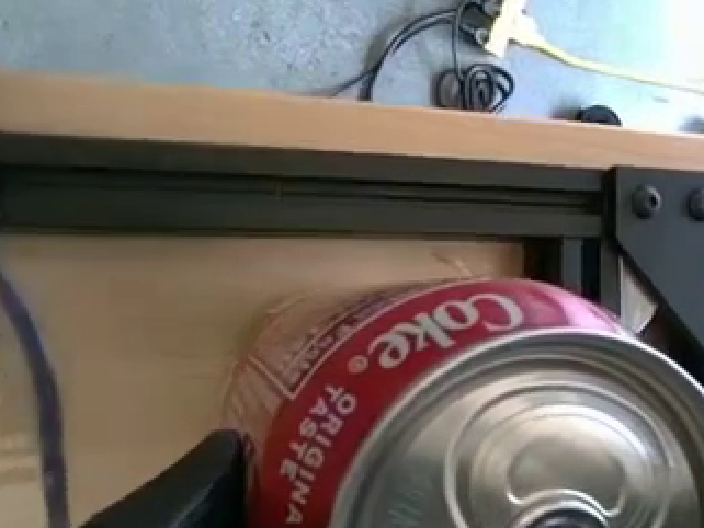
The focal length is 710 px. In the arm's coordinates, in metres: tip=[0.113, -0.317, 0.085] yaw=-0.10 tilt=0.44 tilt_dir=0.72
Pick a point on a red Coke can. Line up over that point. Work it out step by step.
Red Coke can: at (468, 469)
Spot straight below the gripper: (490, 481)
Gap right in the image ≈ -0.014 m
Gap up in the image ≈ 0.008 m
Image right, in the arm's axes = (cos(yaw), sin(yaw)) = (cos(-0.10), sin(-0.10)) = (0.995, -0.100)
Image up, in the arm's axes = (-sin(yaw), cos(yaw)) = (0.100, 0.995)
Move = gap right × image right + gap up × image up = -0.014 × (0.995, -0.100) + 0.008 × (0.100, 0.995) = (-0.013, 0.009) m
New position = tip + move = (0.113, -0.317) + (-0.013, 0.009) = (0.100, -0.308) m
Length of the move = √((-0.013)² + 0.009²) = 0.016 m
Lined up before moving (within 0.02 m)? 0.016 < 0.02, so yes
